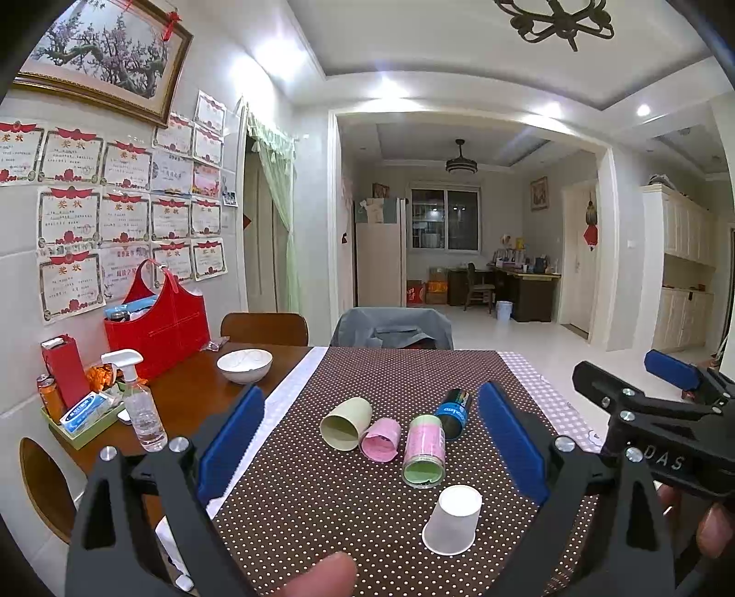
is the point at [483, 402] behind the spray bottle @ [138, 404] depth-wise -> No
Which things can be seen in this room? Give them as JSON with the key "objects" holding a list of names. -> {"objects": ["table", "tablecloth", "cups", "spray bottle", "white bowl", "red basket", "certificates", "framed picture", "chairs", "refrigerator", "window", "ceiling lights", "curtain", "cabinets"]}
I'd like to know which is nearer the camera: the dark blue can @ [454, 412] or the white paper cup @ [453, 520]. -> The white paper cup
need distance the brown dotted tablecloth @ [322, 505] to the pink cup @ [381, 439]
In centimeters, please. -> 15.9 cm
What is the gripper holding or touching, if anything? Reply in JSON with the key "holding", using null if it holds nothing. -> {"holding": null}
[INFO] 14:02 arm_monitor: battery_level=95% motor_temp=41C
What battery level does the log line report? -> The log line reports a battery level of 95%.
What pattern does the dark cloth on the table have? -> The dark cloth has a pattern of small white dots.
